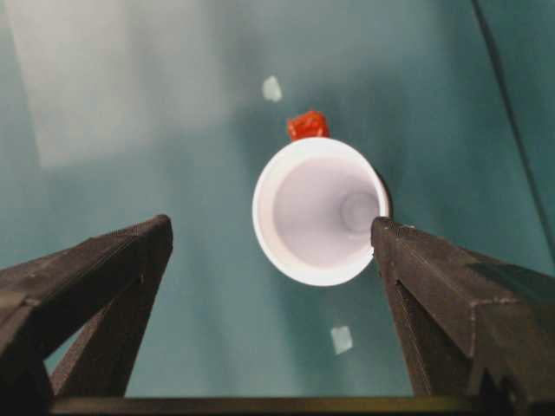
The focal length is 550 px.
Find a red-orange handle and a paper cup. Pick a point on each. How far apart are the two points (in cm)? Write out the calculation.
Red-orange handle: pixel (309, 125), depth: about 32.4 cm
Paper cup: pixel (319, 210), depth: about 35.6 cm
Difference across the image: about 5.0 cm
Depth difference = 35.6 - 32.4 = 3.2 cm
Straight-line distance = sqrt(difference across the image^2 + depth difference^2) = sqrt(5.0^2 + 3.2^2) = 5.9 cm
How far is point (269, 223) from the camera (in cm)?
32.0
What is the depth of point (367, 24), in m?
0.388
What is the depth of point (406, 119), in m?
0.381
